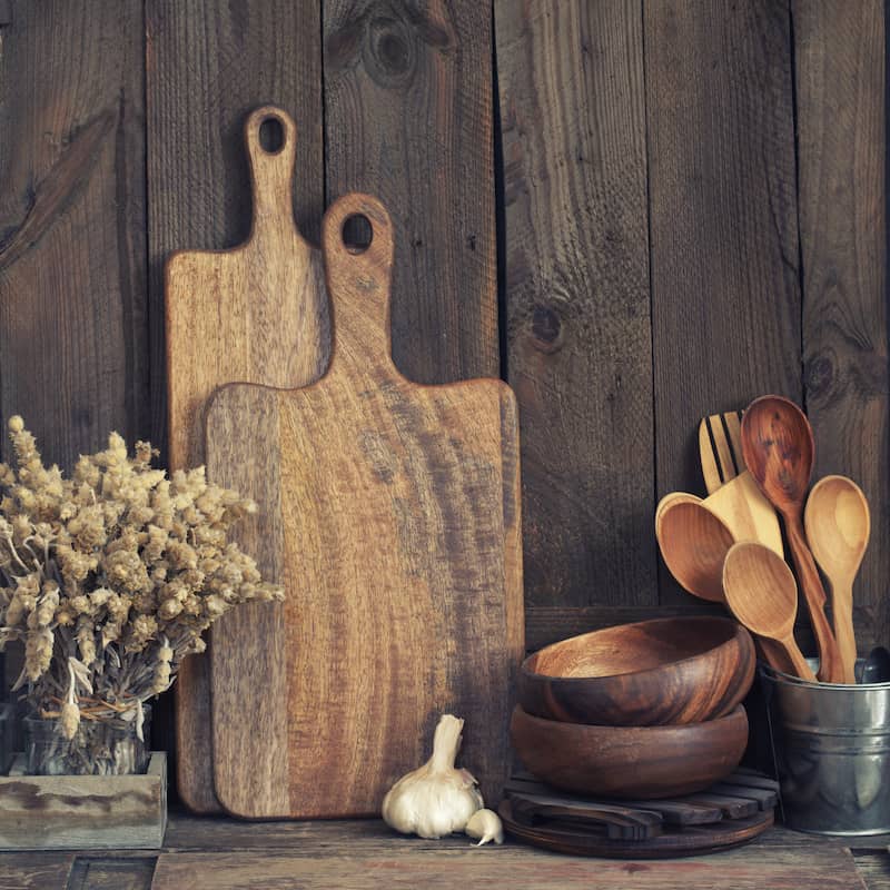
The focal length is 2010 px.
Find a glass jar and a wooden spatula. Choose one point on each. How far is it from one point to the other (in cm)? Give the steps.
Glass jar: at (87, 748), depth ≈ 118.7 cm
Wooden spatula: at (734, 483), depth ≈ 128.7 cm
Gap in the image plane ≈ 42.5 cm
Depth gap = 128.7 − 118.7 = 10.0 cm
Distance = √(gap in the image plane² + depth gap²) = √(42.5² + 10.0²) = 43.7 cm
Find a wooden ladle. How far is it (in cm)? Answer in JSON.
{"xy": [787, 494], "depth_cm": 128.1}
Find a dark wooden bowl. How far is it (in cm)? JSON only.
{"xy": [641, 673], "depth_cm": 113.8}
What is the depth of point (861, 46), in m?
1.305
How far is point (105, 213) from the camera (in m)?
1.293
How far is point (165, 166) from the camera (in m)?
1.292
